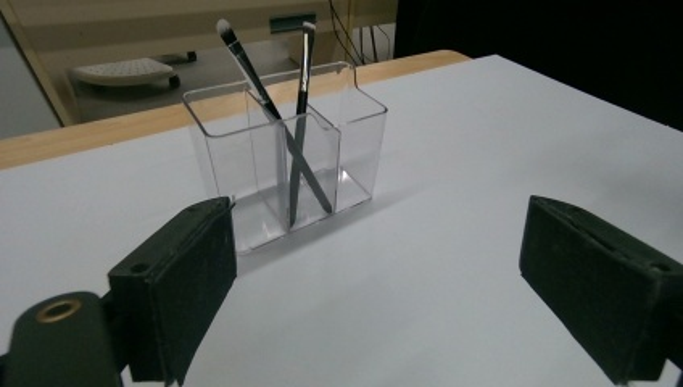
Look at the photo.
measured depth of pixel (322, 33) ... 170.5 cm.
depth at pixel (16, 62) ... 103.3 cm.
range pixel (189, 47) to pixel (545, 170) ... 134.2 cm.
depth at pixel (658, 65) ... 95.4 cm.
